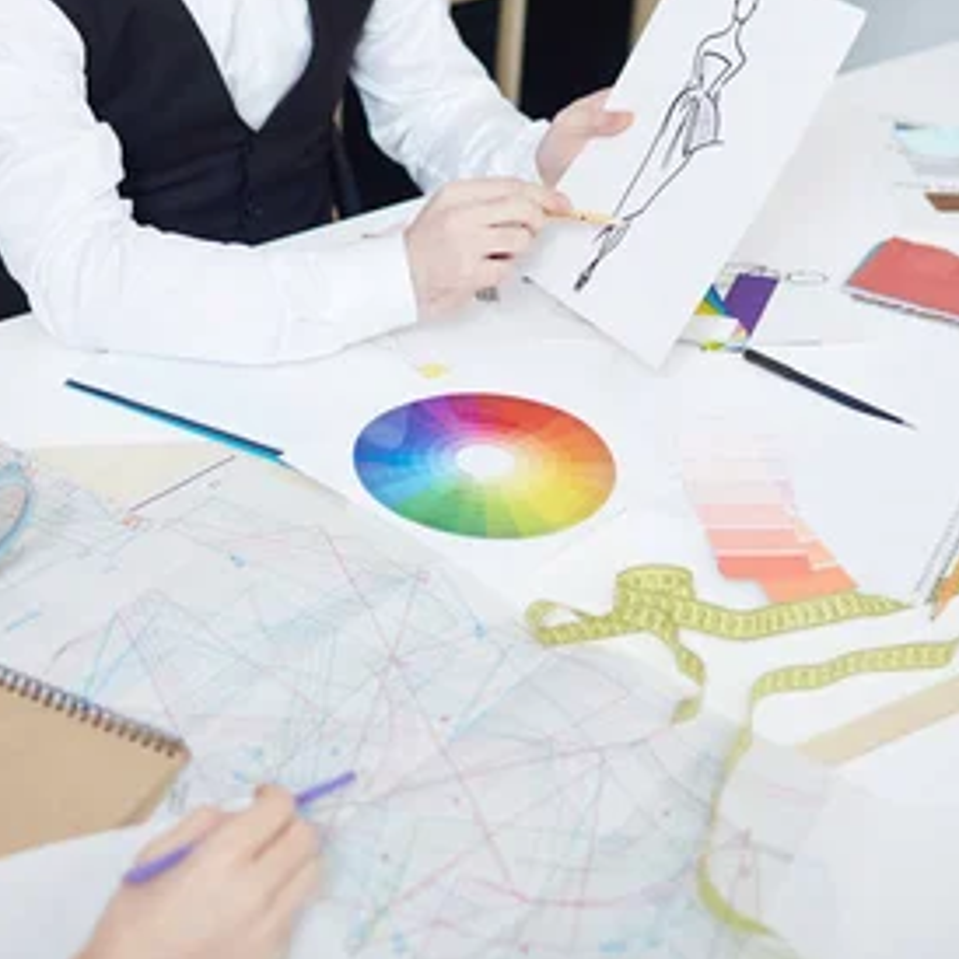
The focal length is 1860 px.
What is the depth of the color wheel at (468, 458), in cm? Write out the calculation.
Edges: (352, 466), (617, 466)
Real size parallel to the image plane ≈ 19.3 cm
Size in pixels = 617 - 352 = 265 px
Distance from the camera = focal length * real size / size in pixels = 1860 * 19.3 / 265 = 135.5 cm
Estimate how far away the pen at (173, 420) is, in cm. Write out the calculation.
Edges: (66, 380), (283, 457)
Real size parallel to the image plane ≈ 17.3 cm
Size in pixels = sqrt((283 - 66)^2 + (457 - 380)^2) = 230 px
Distance from the camera = focal length * real size / size in pixels = 1860 * 17.3 / 230 = 139.9 cm
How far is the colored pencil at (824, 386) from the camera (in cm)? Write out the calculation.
Edges: (740, 349), (908, 428)
Real size parallel to the image plane ≈ 15.0 cm
Size in pixels = sqrt((908 - 740)^2 + (428 - 349)^2) = 186 px
Distance from the camera = focal length * real size / size in pixels = 1860 * 15.0 / 186 = 150.0 cm
